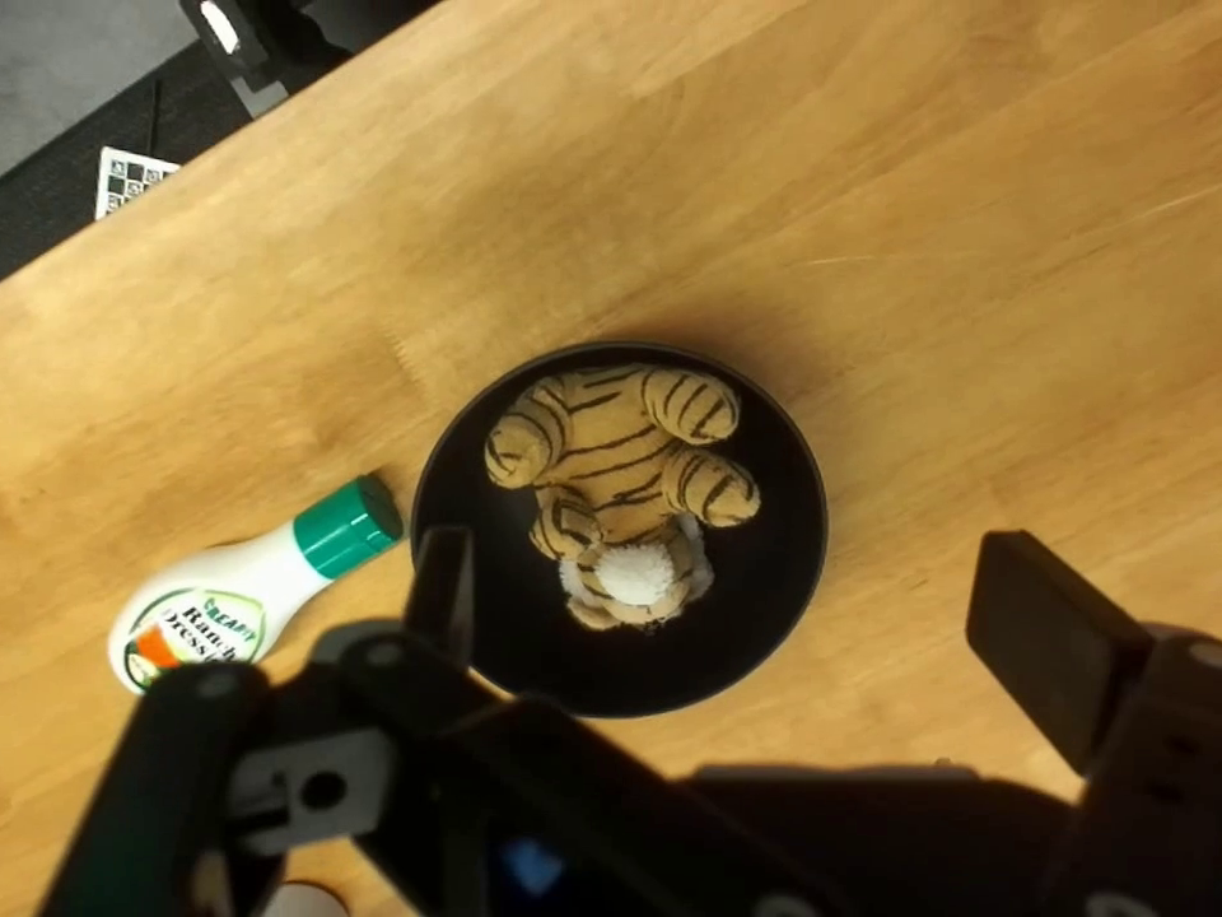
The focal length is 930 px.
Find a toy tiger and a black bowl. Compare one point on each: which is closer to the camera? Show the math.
Toy tiger: pixel (616, 460), depth ~ 37.8 cm
Black bowl: pixel (616, 680), depth ~ 43.6 cm
Depths: 37.8 < 43.6
Answer: toy tiger
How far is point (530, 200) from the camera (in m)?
0.398
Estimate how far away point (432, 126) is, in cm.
38.8
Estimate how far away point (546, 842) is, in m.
0.083
